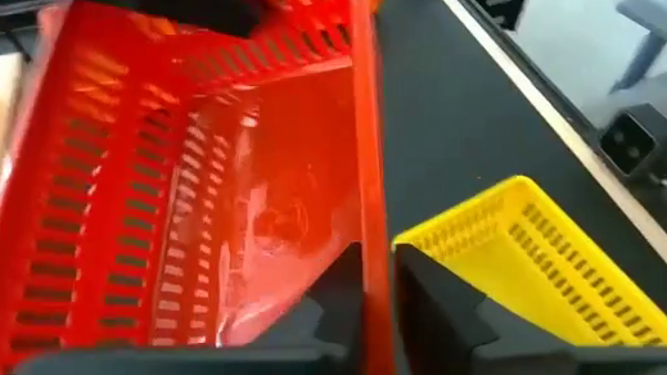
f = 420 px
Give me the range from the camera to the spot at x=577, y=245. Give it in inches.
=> 10.3
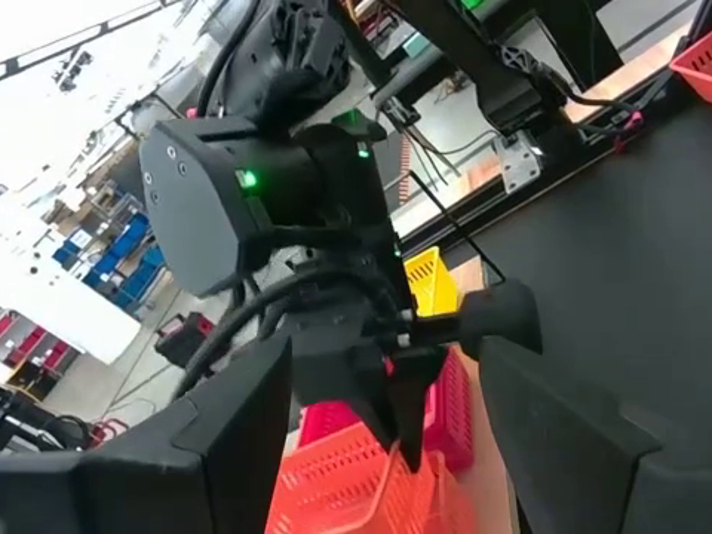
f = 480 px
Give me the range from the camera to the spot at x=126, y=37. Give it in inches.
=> 178.7
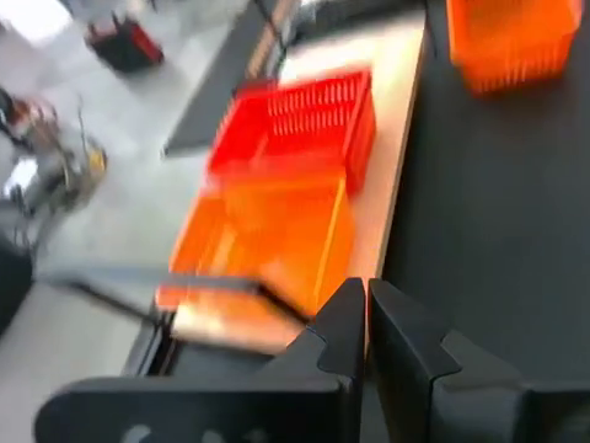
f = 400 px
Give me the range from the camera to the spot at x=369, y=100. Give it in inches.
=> 14.3
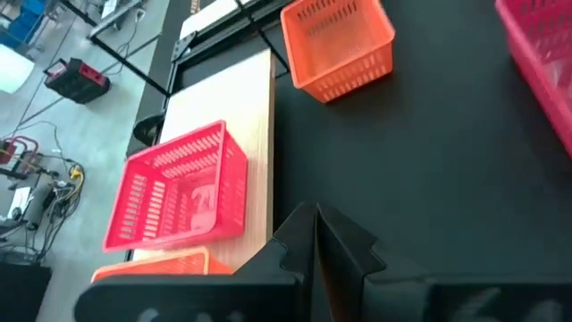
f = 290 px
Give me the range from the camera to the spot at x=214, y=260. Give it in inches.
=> 9.3
